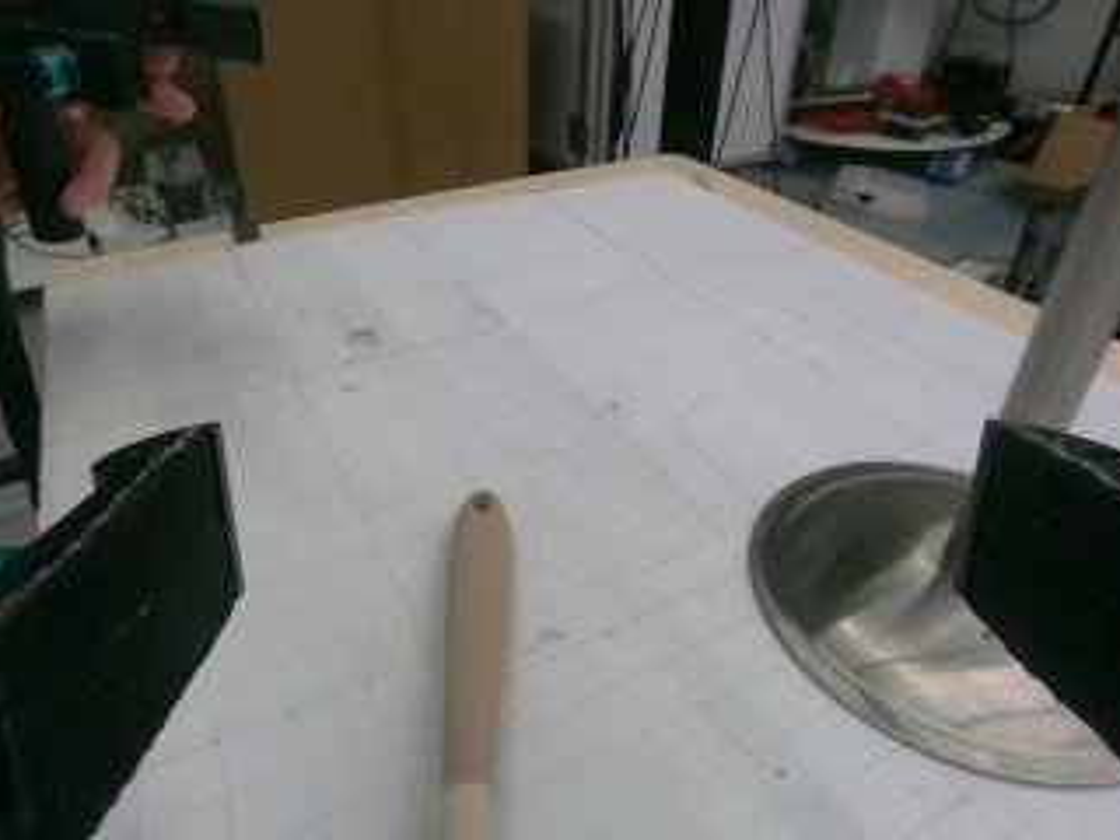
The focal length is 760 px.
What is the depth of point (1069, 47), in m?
2.886
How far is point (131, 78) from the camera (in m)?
0.277
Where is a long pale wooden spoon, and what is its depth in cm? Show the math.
Pixel: (474, 645)
Opposite edges: (447, 664), (507, 665)
Size in pixels = sqrt((507 - 447)^2 + (665 - 664)^2) = 60 px
True size ≈ 1.9 cm
Depth = focal length * true size / size in pixels = 760 * 1.9 / 60 = 24.1 cm
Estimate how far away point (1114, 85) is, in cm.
284.2
